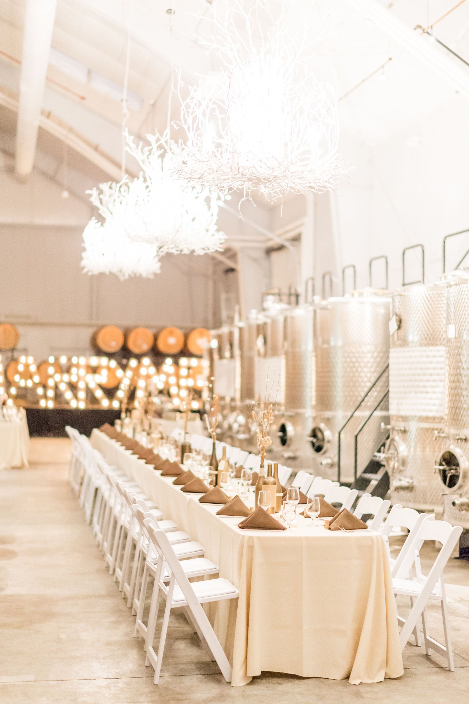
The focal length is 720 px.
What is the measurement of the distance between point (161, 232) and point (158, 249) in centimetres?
171

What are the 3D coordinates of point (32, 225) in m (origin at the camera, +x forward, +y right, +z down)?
(18.52, -5.18, -3.26)

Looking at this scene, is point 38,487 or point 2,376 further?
point 2,376

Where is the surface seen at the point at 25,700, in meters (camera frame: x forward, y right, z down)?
(3.34, -0.96, 1.61)

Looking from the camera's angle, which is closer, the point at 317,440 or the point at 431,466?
the point at 431,466

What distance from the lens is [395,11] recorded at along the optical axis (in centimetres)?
740

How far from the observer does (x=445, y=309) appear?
7.08 m

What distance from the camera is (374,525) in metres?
4.80

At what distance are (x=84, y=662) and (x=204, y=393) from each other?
39.2 feet

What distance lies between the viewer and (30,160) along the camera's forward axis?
1683 centimetres

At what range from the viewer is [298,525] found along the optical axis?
3900mm

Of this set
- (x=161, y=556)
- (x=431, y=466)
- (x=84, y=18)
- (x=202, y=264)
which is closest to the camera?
(x=161, y=556)

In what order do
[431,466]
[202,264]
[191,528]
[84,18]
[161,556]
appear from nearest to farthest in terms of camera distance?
[161,556]
[191,528]
[431,466]
[84,18]
[202,264]

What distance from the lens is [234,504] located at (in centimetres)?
416

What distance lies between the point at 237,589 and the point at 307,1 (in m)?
7.17

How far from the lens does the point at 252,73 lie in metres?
4.08

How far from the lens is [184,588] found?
3496 mm

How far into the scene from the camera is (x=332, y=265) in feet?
37.1

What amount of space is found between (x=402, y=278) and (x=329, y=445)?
2366 mm

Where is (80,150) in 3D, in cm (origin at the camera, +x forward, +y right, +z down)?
(1570, -335, -439)

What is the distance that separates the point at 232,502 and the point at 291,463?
6.14 m

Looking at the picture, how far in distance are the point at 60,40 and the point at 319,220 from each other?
5534mm

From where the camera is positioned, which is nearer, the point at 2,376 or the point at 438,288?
the point at 438,288
